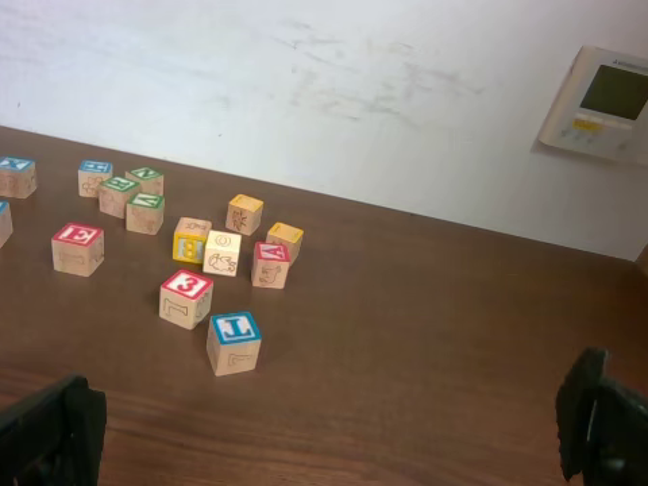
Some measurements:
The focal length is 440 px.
(1) Were the wooden cube at (x=77, y=242) swapped with the red-faced cube at (x=188, y=289), would the wooden cube at (x=77, y=242) move toward the right side of the frame?
Solution: Yes
(2) Which way would you flick the red-faced cube at (x=188, y=289), left or right from the camera's view, to widen its gap to the wooden cube at (x=77, y=242)?
Solution: Right
